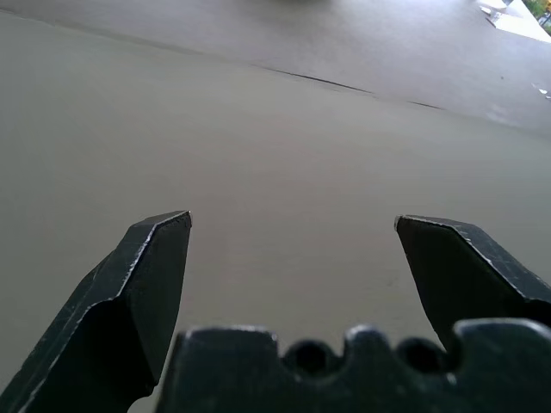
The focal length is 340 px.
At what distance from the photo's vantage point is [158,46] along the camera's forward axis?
245mm

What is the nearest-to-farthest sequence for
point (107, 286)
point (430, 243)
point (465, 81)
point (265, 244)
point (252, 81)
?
point (107, 286)
point (430, 243)
point (265, 244)
point (252, 81)
point (465, 81)

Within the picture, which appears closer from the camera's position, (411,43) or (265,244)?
(265,244)

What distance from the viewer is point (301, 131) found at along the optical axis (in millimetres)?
233

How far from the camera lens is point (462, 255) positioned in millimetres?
71

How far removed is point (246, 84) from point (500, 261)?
217mm

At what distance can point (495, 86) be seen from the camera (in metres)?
0.373

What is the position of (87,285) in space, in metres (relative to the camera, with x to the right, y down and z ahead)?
(-0.034, 0.015, 0.062)

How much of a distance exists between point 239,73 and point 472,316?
23.1cm

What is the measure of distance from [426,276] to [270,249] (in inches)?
3.48

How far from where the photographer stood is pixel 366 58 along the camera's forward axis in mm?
324

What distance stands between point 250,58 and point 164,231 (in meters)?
0.228

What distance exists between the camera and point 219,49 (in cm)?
26.5

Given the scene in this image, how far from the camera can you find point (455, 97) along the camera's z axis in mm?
328

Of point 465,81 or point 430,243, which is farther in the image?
point 465,81

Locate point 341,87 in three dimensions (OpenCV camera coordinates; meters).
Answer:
(0.059, -0.099, 0.281)

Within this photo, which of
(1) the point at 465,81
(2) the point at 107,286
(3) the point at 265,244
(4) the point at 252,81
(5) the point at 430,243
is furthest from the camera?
(1) the point at 465,81

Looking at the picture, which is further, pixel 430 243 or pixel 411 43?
pixel 411 43

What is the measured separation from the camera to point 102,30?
0.775 ft

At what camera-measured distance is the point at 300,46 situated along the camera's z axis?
0.304 m

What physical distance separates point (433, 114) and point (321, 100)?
0.361 feet

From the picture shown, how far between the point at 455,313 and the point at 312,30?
32.0cm

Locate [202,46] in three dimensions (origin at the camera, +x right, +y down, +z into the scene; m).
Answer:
(-0.053, -0.124, 0.261)
